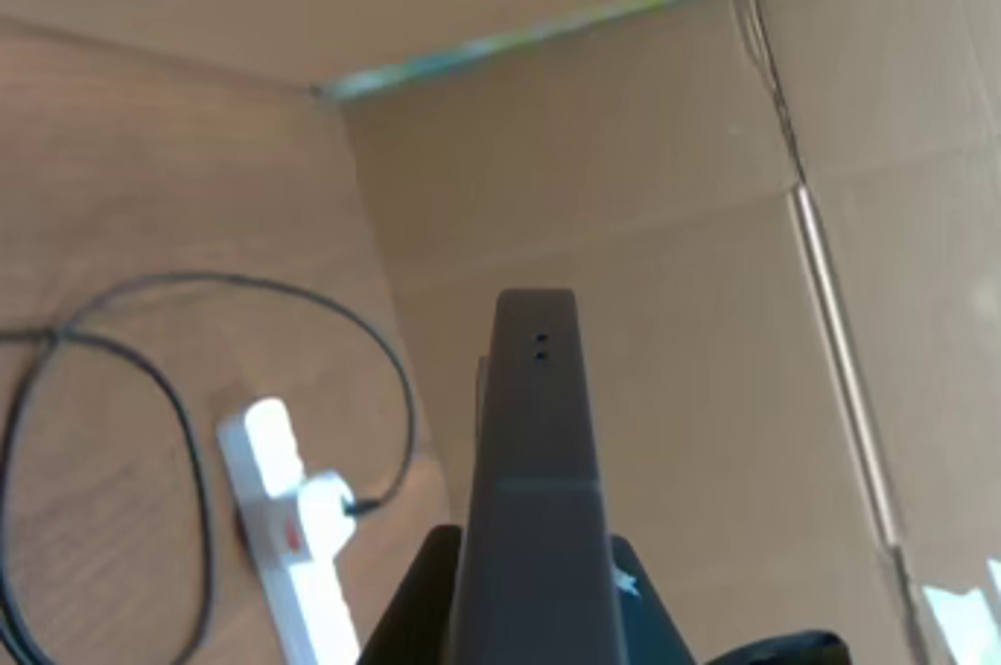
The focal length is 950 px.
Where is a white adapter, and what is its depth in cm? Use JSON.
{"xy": [293, 511], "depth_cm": 60.5}
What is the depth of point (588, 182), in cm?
97.4
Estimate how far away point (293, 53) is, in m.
0.786
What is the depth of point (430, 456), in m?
1.003
